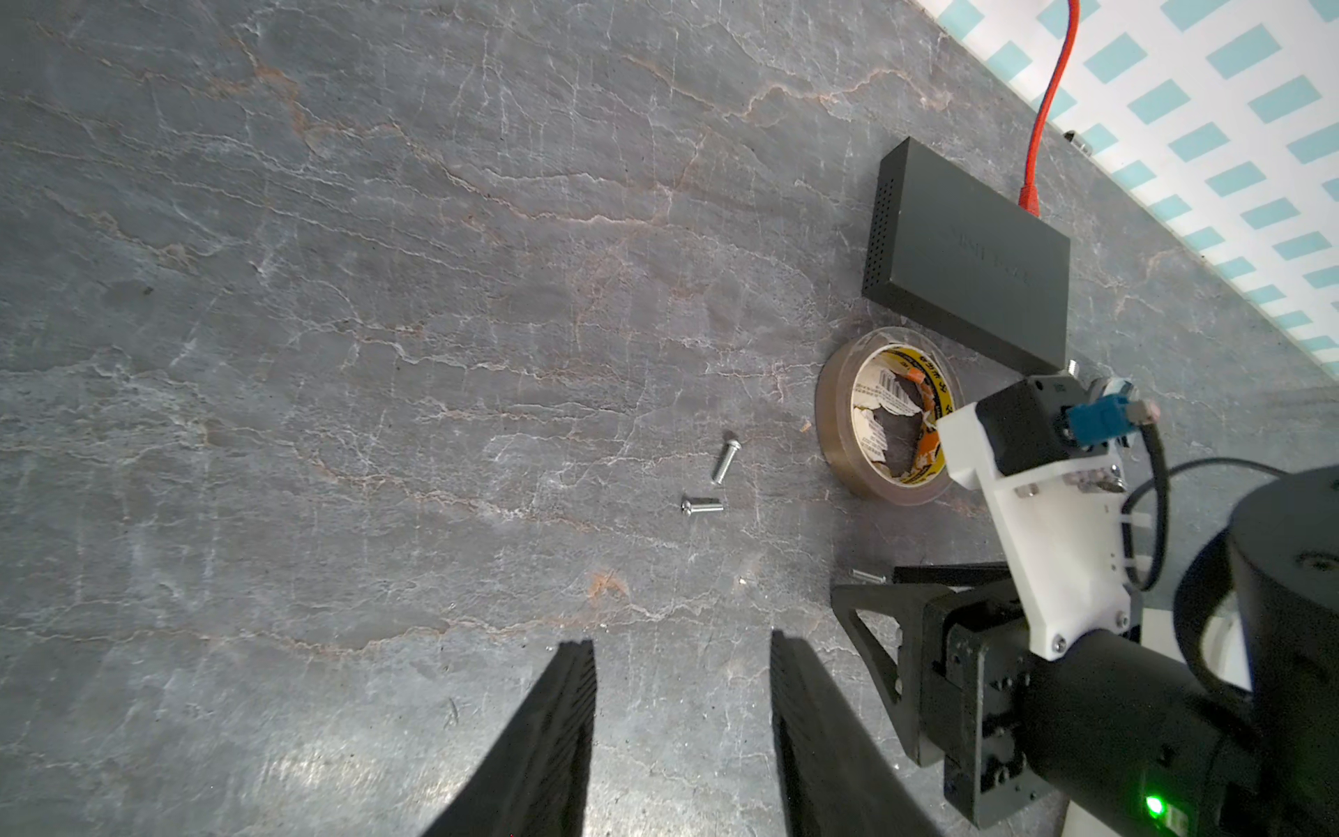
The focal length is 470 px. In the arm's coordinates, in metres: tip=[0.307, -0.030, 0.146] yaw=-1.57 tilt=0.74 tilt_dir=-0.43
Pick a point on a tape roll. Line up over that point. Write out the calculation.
Tape roll: pixel (895, 350)
Going straight down, the gripper lands at: (573, 575)
Offset right in the picture ≈ 0.186 m
Offset up in the picture ≈ 0.116 m
Picture right, in the arm's axes = (cos(yaw), sin(yaw)) = (cos(-1.57), sin(-1.57)) = (0.001, -1.000)
Picture up, in the arm's axes = (-sin(yaw), cos(yaw)) = (1.000, 0.001)
Move = offset right × picture right + offset up × picture up = 0.186 × (0.001, -1.000) + 0.116 × (1.000, 0.001) = (0.116, -0.186) m
New position = tip + move = (0.307, -0.030) + (0.116, -0.186) = (0.423, -0.216) m
Distance to move = √(0.116² + (-0.186)²) = 0.219 m
Lined up before moving (within 0.02 m)? 0.219 ≥ 0.02, so no
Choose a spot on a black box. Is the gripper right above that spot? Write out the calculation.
Black box: pixel (964, 263)
Going straight down, the gripper lands at: (573, 575)
Offset right in the picture ≈ 0.241 m
Offset up in the picture ≈ 0.174 m
Picture right, in the arm's axes = (cos(yaw), sin(yaw)) = (cos(-1.57), sin(-1.57)) = (0.001, -1.000)
Picture up, in the arm's axes = (-sin(yaw), cos(yaw)) = (1.000, 0.001)
Move = offset right × picture right + offset up × picture up = 0.241 × (0.001, -1.000) + 0.174 × (1.000, 0.001) = (0.174, -0.241) m
New position = tip + move = (0.307, -0.030) + (0.174, -0.241) = (0.481, -0.271) m
Distance to move = √(0.174² + (-0.241)²) = 0.297 m
Lined up (within 0.02 m)? 0.297 ≥ 0.02, so no
